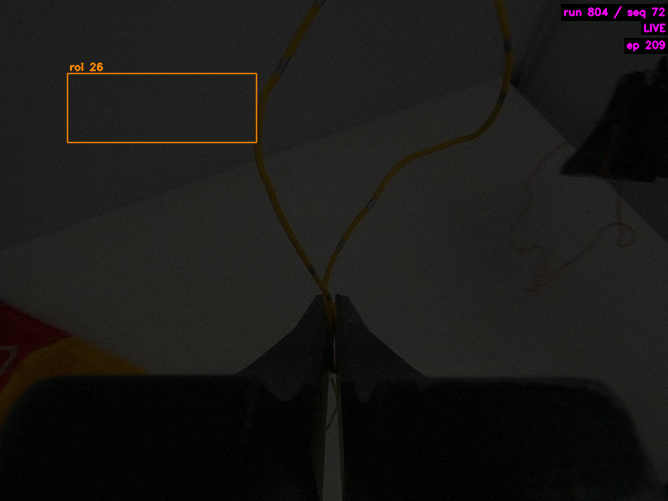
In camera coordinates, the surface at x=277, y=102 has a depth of 65.1 centimeters.
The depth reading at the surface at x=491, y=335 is 58.6 centimeters.
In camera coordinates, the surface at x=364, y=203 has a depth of 69.3 centimeters.
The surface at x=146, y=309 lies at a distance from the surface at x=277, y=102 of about 37.5 centimeters.
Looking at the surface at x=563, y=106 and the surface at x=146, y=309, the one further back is the surface at x=563, y=106.
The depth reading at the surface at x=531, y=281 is 62.6 centimeters.
